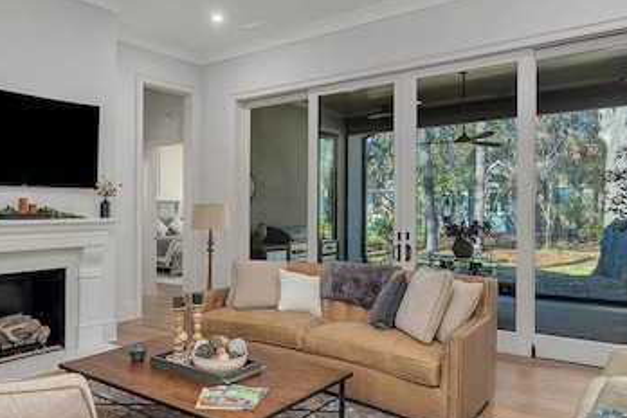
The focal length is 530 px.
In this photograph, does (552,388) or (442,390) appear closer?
(442,390)

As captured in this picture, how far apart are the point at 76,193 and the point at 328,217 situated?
2558mm

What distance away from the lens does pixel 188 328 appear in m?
3.80

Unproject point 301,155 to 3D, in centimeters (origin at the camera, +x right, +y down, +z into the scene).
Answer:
(-16, -58, 590)

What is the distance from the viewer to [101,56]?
4652 millimetres

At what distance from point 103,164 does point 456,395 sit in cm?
351

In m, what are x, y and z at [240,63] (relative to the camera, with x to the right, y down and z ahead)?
(-0.87, -1.67, 6.15)

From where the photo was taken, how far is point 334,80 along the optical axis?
5.45 metres

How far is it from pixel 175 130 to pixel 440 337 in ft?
16.8

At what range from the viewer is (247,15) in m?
5.26

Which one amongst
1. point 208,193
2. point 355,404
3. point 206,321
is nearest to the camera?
point 355,404

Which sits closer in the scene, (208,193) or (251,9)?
(251,9)

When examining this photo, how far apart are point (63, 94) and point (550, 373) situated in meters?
4.47

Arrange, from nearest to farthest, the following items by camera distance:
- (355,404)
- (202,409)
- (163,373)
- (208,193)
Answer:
1. (202,409)
2. (163,373)
3. (355,404)
4. (208,193)

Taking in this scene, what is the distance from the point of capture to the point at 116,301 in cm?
526

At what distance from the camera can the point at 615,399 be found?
231cm

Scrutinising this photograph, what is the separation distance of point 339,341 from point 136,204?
312 centimetres

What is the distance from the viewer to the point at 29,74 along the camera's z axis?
4077 mm

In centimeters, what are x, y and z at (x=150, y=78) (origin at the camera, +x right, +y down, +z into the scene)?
(-185, -146, 584)

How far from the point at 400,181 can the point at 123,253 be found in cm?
301

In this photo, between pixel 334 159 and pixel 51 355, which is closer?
pixel 51 355

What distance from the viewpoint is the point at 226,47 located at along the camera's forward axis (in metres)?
6.18

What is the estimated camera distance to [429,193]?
5040 millimetres
